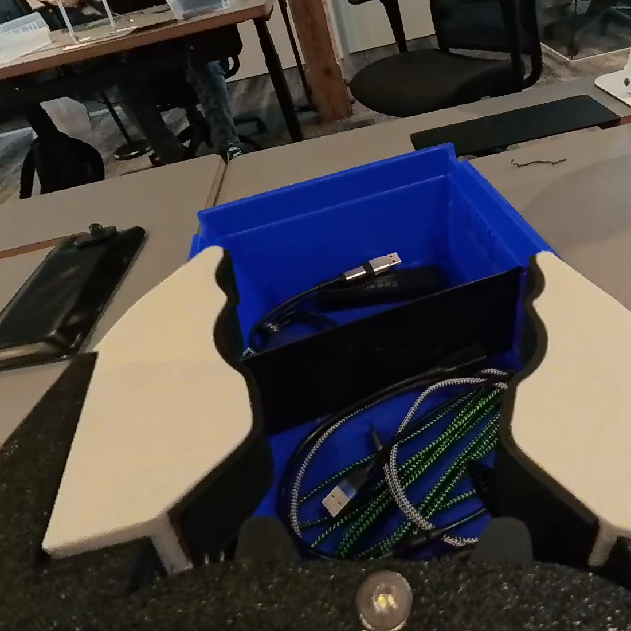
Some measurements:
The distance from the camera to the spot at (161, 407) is 0.081m.
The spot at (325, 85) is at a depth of 2.464m.
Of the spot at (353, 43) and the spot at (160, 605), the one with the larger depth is the spot at (353, 43).
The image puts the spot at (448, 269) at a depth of 0.395m.
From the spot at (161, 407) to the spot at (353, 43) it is 4.110m.
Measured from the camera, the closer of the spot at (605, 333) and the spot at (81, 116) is the spot at (605, 333).
